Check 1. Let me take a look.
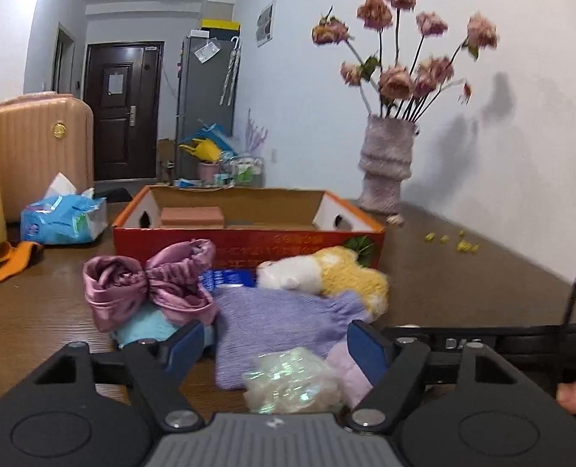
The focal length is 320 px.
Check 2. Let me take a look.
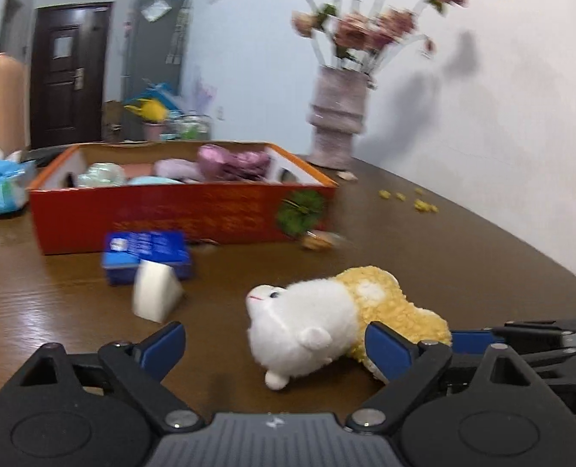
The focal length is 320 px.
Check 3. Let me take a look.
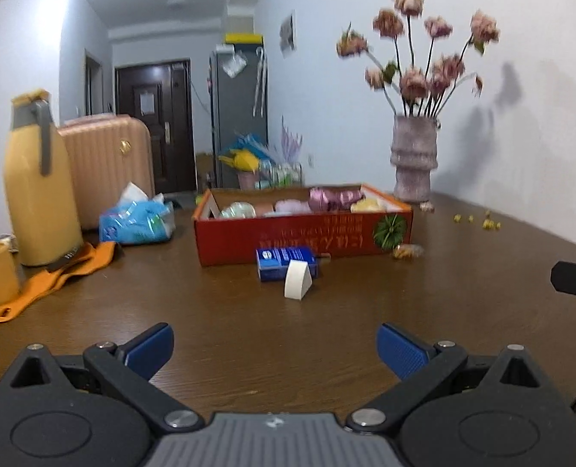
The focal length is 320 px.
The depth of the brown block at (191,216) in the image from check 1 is 490 millimetres.
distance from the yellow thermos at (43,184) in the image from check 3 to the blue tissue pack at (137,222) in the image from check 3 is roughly 188 millimetres
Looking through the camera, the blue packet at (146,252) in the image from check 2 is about 250 millimetres away.
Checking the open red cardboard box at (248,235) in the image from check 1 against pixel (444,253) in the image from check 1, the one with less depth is the open red cardboard box at (248,235) in the image from check 1.
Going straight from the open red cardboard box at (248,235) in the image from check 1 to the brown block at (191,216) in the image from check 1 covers 181 millimetres.
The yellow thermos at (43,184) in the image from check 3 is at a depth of 414 millimetres.
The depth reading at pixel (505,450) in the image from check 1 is 39 millimetres.
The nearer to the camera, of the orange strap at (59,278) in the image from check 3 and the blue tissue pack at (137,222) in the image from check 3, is the orange strap.
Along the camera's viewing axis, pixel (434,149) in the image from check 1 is 847 millimetres out.
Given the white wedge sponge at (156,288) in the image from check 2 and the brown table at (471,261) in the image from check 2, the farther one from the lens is the brown table.
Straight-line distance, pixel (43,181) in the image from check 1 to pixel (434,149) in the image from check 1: 967 millimetres.
